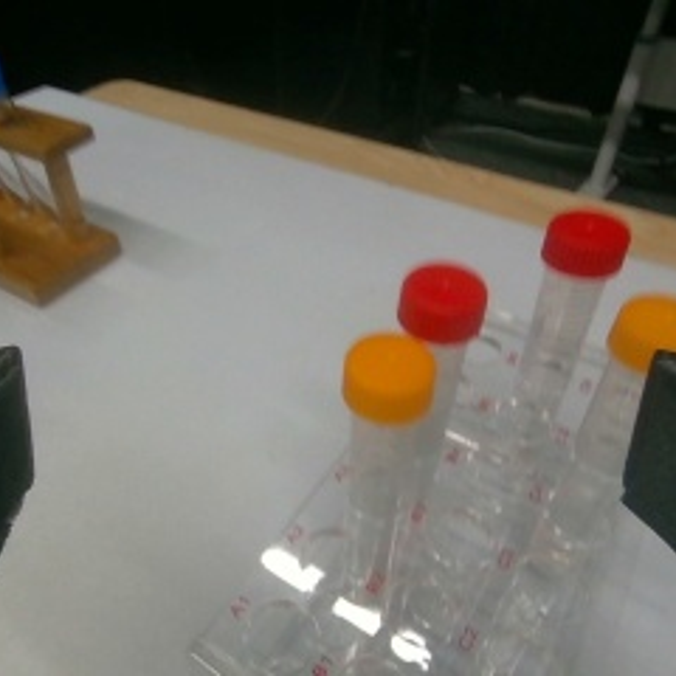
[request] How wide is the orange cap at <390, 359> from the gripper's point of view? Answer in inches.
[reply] 0.8 in.
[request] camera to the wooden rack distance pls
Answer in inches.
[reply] 14.4 in.
